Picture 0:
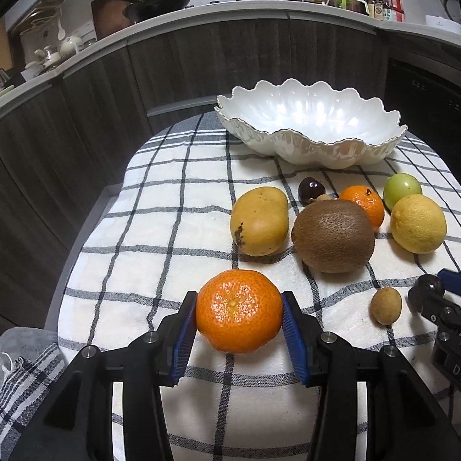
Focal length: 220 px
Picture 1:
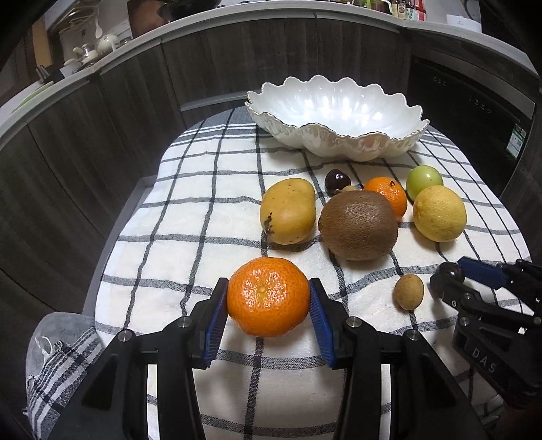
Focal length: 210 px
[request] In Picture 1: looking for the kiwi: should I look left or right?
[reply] right
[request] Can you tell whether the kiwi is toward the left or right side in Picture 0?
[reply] right
